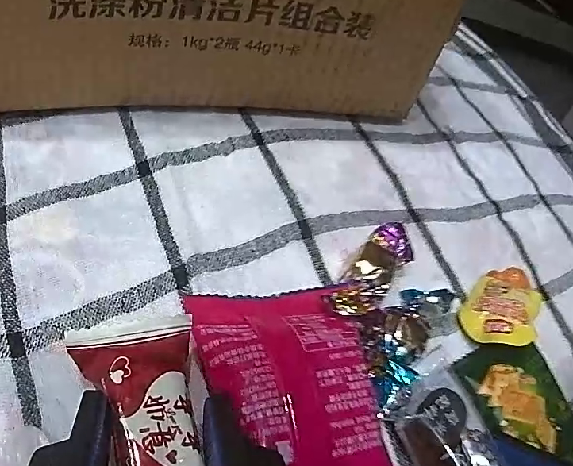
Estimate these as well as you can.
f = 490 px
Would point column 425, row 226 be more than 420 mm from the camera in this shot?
No.
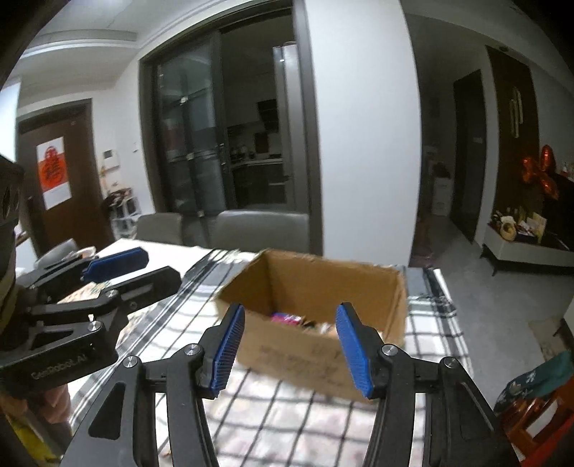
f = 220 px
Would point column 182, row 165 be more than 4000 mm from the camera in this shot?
No.
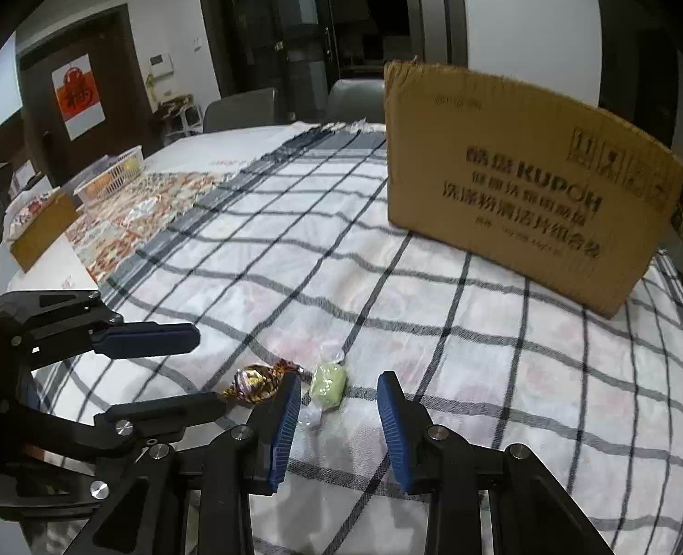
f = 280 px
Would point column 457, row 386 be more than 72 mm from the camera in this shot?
Yes.
